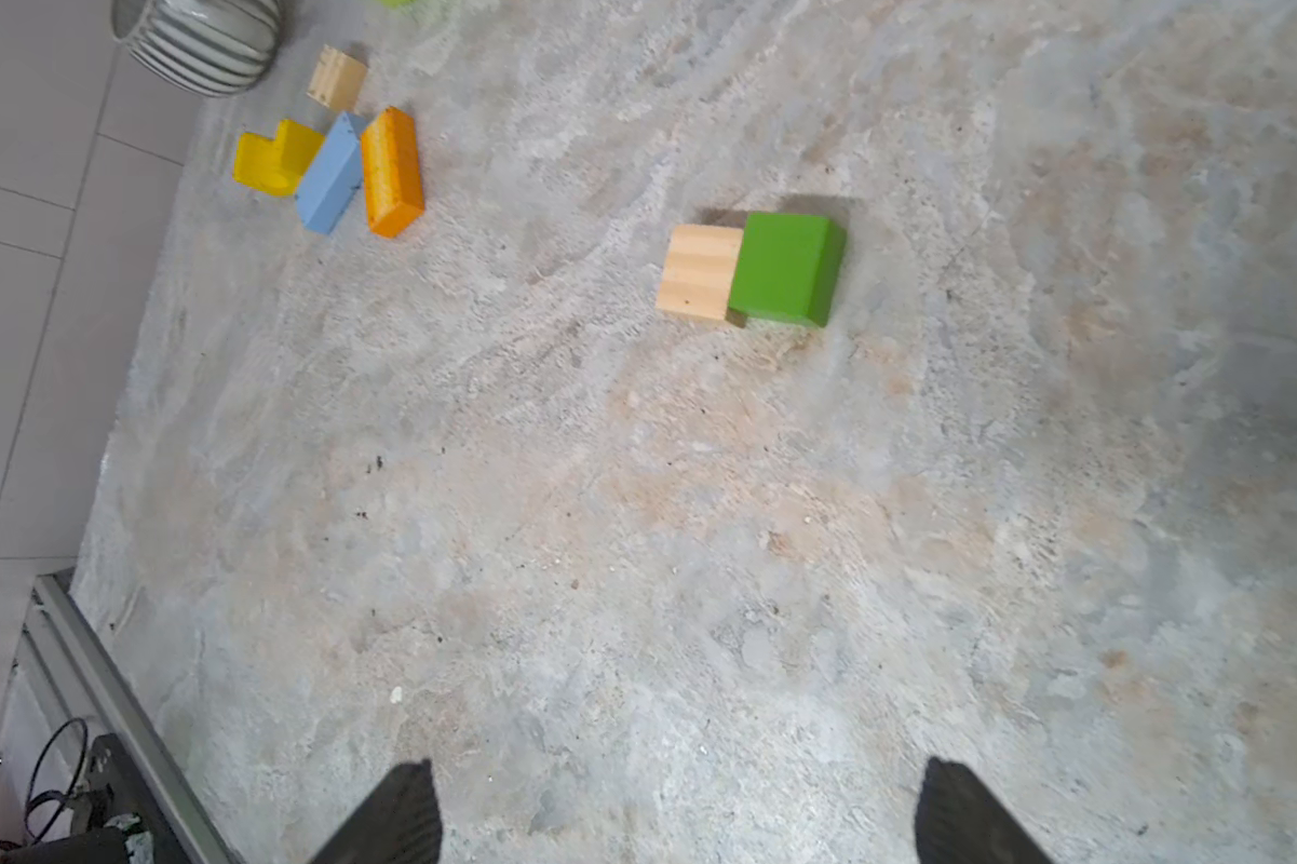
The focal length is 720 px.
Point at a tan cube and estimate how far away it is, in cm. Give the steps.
Position in the image: (705, 247)
Endpoints: (695, 317), (702, 226)
Apparent size = sqrt((702 - 695)^2 + (317 - 226)^2) = 91 px
Real size ≈ 3.0 cm
Distance from the camera = focal length * real size / apparent size = 720 * 3.0 / 91 = 23.7 cm
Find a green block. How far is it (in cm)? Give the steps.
Position in the image: (792, 247)
Endpoints: (776, 319), (799, 214)
Apparent size = sqrt((799 - 776)^2 + (319 - 214)^2) = 107 px
Real size ≈ 3.2 cm
Distance from the camera = focal length * real size / apparent size = 720 * 3.2 / 107 = 21.5 cm
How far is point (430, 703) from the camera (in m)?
0.32
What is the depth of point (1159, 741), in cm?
16.9
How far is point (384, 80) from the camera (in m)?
0.41
